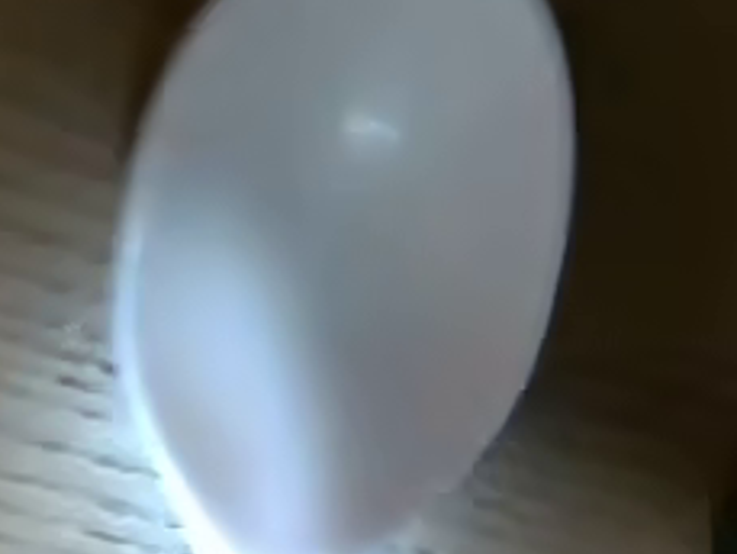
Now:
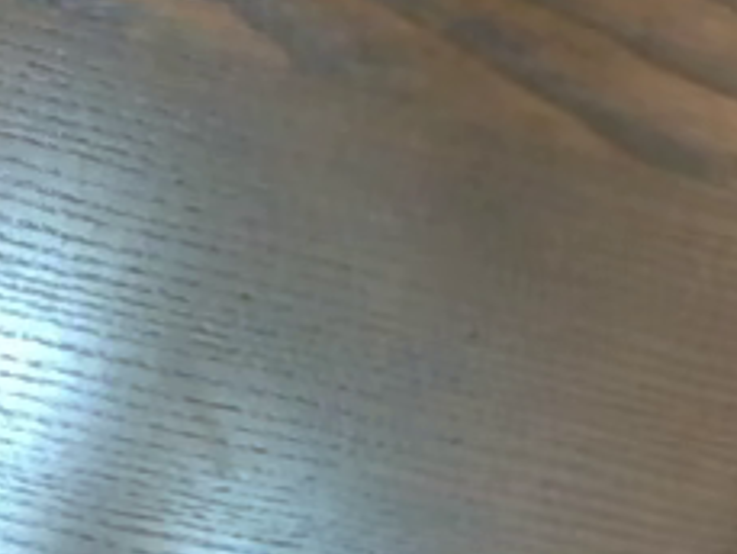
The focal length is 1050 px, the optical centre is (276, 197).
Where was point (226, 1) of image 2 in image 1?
out of view
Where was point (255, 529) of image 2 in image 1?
out of view
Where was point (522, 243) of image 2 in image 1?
out of view
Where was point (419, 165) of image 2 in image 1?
out of view
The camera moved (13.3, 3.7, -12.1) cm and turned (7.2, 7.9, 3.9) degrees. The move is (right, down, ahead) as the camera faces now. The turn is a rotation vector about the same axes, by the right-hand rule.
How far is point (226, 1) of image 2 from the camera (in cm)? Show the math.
Match in image 1: out of view, so can't triangulate
Depth ≈ 21.3 cm
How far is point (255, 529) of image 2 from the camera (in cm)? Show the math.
Match in image 1: out of view, so can't triangulate
Depth ≈ 25.1 cm
